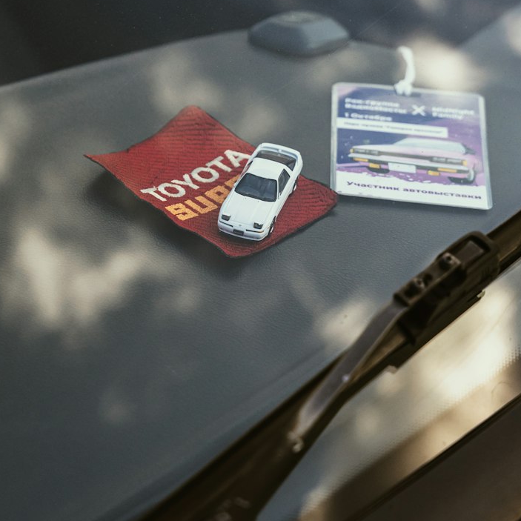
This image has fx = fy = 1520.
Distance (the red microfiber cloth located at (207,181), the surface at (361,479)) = 8.6 inches.
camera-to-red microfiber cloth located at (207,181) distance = 37.0 inches.
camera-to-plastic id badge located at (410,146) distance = 38.9 inches.
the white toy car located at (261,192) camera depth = 36.7 inches.
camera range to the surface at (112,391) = 33.1 inches.
